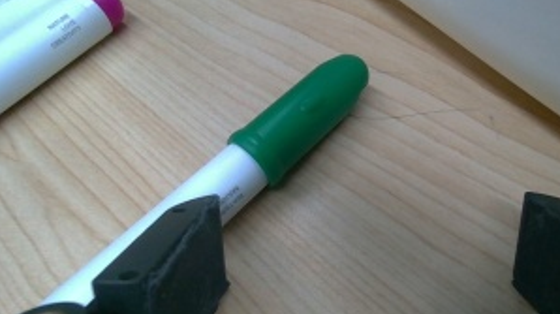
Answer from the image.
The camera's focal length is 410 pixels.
[request] the green cap at column 299, row 119, width
1: 0.016 m
2: 0.031 m
[reply] 1: 0.016 m
